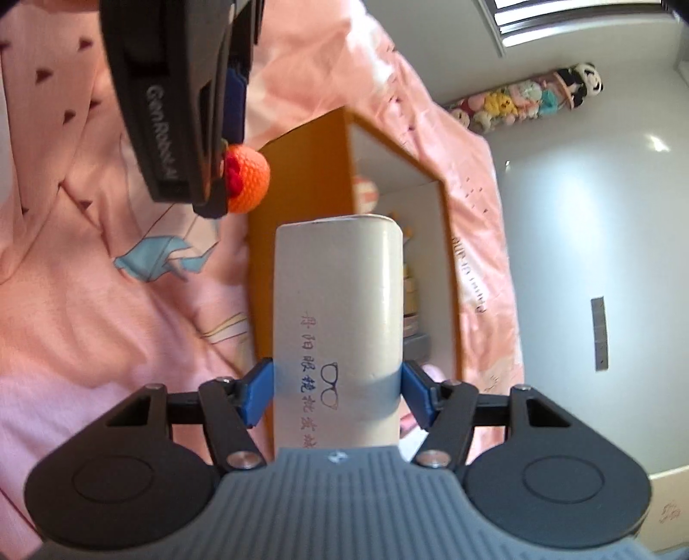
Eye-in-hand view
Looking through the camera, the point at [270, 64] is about 27.0 centimeters away.
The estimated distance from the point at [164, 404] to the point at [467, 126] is 222.9 centimeters.
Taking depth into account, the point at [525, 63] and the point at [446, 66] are 53.7 centimeters apart.
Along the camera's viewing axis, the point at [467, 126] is 179.9 centimeters out.
